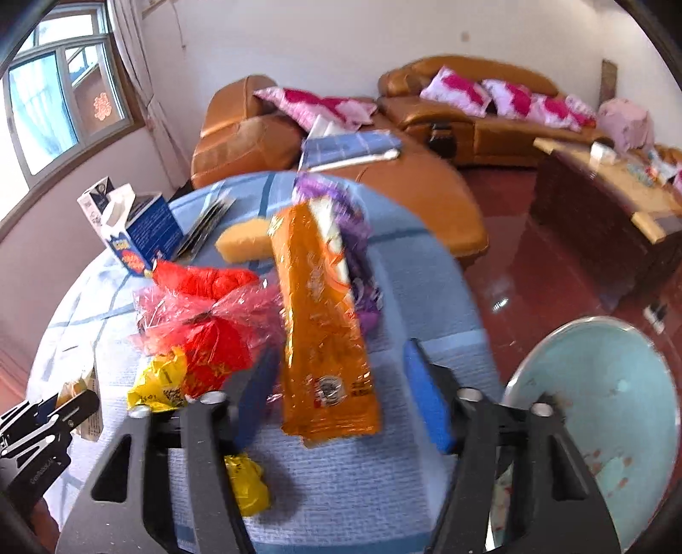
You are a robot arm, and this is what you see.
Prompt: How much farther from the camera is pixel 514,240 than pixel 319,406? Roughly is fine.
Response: 95 centimeters

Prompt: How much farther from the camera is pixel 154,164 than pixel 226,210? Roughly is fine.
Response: 140 centimeters

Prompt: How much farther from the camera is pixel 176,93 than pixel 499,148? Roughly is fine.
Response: 23 centimeters

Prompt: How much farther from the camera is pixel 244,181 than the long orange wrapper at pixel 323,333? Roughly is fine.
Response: 24 centimeters

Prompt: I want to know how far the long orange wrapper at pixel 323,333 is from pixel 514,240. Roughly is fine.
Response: 129 centimeters

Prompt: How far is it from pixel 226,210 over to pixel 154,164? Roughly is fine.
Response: 221 centimeters

